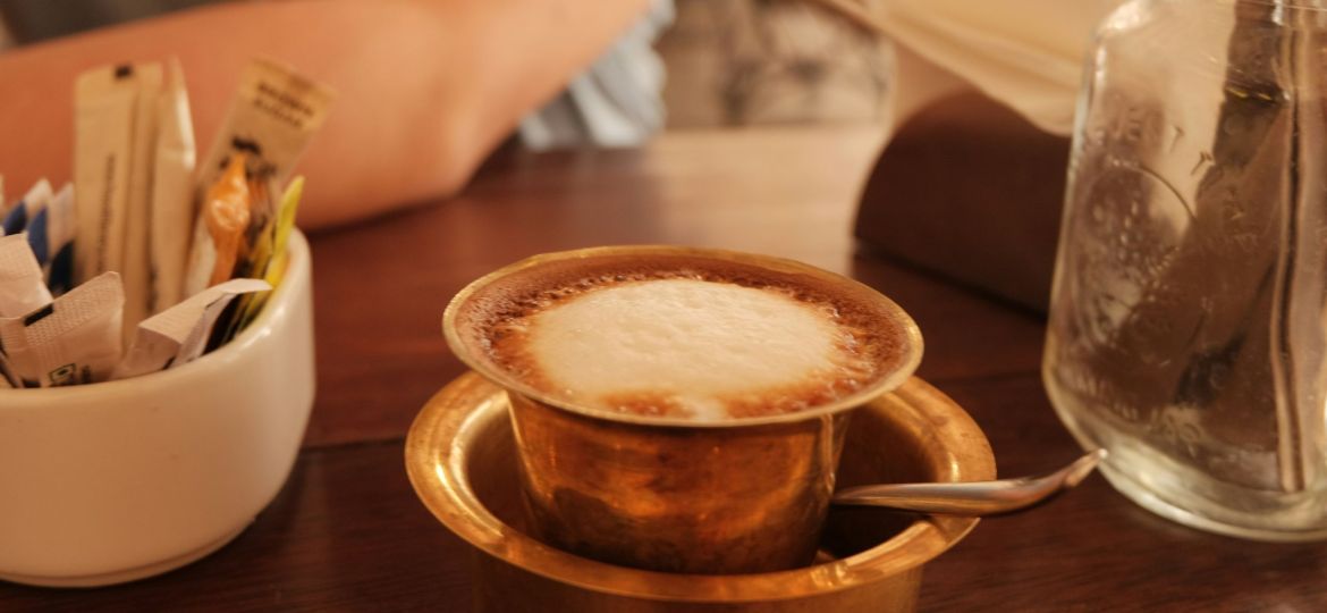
If I'm looking through this camera, how far away is the white paper sachet at [140, 196] (inches)? Reply in plain English.
=> The depth is 14.3 in.
Please compare the brass tumbler at [678, 458] and the blue packet at [56, 238] and say which is nearer to the camera. Reply in plain English.
=> The brass tumbler sits closer.
From the image, estimate how long the filter coffee really is. I need it in inches. Reply in plain English.
=> around 2.9 in
how wide the brass tumbler at [678, 458] is (inches)? Reply in plain English.
=> 2.6 in, roughly.
Depth-wise, which is further back, the sugar packet at [115, 175] or the filter coffee? Reply in plain English.
=> The farther one is the sugar packet.
